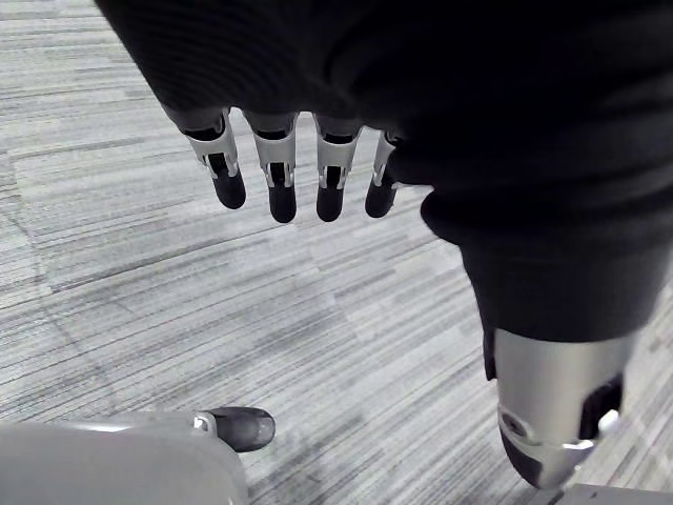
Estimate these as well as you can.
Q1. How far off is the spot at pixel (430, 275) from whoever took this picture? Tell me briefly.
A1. Depth: 31.7 inches.

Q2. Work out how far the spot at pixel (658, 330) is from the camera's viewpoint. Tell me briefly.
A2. Estimated at 41.0 inches.

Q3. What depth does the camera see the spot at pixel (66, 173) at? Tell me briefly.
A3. Roughly 24.5 inches.

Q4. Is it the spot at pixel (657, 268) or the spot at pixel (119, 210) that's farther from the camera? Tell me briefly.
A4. The spot at pixel (119, 210), I'd say.

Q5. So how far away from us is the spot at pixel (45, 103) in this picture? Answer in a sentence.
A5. The spot at pixel (45, 103) sits about 26.4 inches away.

